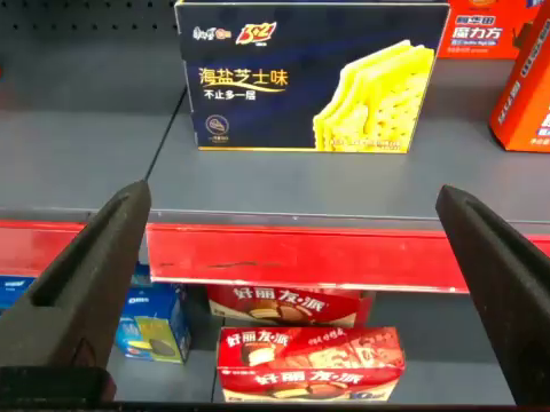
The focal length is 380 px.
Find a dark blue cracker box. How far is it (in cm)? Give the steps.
Pixel: (313, 74)
Endpoints: (185, 76), (430, 76)
Size in the image = 430 - 185 = 245 px
True size ≈ 16.7 cm
Depth = focal length · true size / size in the image = 380 · 16.7 / 245 = 25.9 cm
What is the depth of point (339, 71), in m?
0.25
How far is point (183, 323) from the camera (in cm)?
56.5
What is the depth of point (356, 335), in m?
0.51
